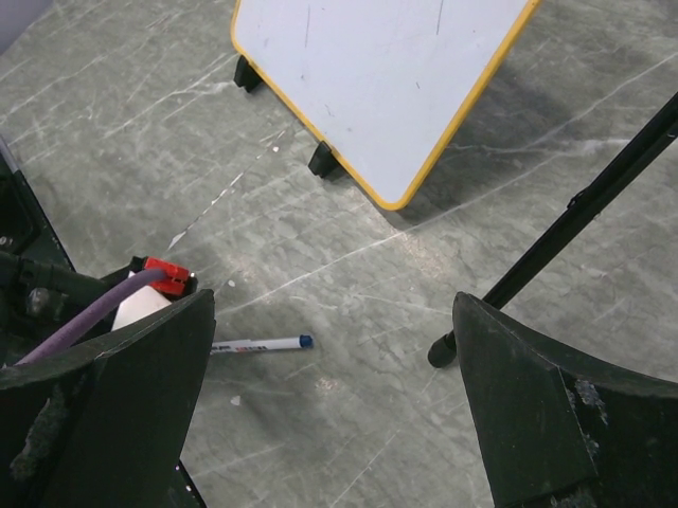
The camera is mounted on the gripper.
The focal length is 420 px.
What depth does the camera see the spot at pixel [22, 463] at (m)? That's 0.064 m.
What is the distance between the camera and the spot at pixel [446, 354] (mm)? Around 301 mm.
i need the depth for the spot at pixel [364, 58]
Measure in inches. Depth: 13.0 in.
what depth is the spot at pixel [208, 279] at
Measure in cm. Somewhere near 40.6 cm.
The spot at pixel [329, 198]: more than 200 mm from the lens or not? Yes.
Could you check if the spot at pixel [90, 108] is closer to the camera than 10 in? No.
